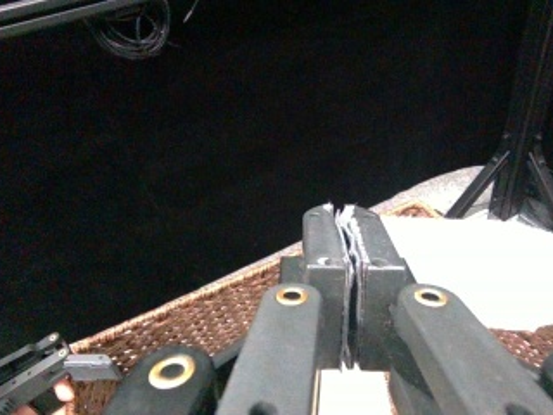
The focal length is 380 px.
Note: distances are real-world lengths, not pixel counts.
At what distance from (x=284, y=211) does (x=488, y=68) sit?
0.779m

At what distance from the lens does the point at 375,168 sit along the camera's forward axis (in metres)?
1.222

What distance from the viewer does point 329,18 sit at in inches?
35.07

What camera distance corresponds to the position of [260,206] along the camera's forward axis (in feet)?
3.751

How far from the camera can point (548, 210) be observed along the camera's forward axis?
1229 mm

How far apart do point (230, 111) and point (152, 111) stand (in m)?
0.182

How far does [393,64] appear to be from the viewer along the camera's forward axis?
3.346ft

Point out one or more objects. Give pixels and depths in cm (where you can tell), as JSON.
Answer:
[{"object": "thin cream folded cloth", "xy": [472, 270]}, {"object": "brown woven wicker basket", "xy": [192, 320], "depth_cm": 39.0}]

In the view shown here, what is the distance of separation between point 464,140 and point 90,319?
1.338 meters

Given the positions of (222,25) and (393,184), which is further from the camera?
(393,184)

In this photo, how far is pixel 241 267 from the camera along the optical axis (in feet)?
4.124

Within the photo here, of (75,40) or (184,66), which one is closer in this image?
(75,40)

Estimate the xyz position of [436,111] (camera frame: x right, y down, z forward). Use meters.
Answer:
(0.510, -0.305, 1.163)

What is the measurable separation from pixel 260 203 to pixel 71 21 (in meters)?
0.640

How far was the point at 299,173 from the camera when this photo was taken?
1126 millimetres

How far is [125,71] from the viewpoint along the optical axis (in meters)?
0.806

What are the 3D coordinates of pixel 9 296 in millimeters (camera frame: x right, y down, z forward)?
(-679, 227, 997)

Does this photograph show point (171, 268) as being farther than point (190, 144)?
Yes
